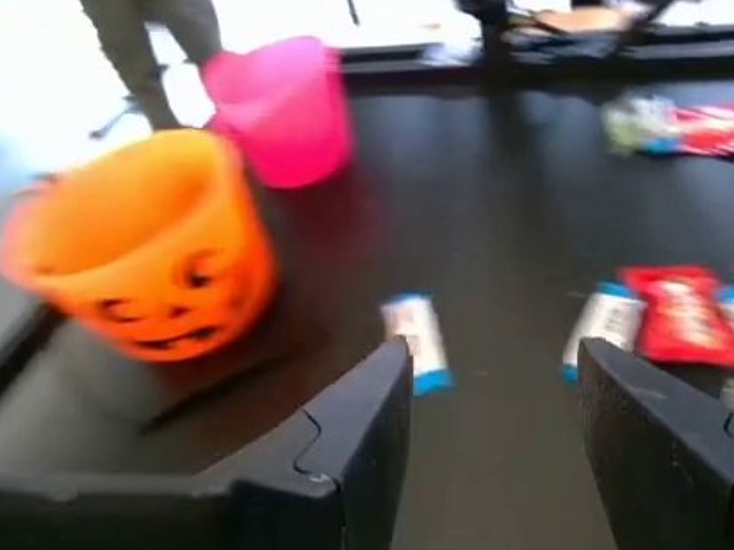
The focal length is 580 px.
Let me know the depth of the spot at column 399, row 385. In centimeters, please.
8.7
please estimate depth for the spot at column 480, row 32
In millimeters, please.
667
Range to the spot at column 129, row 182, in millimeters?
530
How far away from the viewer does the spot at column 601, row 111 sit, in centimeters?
58.6
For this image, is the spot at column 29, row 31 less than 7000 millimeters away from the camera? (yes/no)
Yes.
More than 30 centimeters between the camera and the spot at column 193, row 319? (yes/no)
Yes.
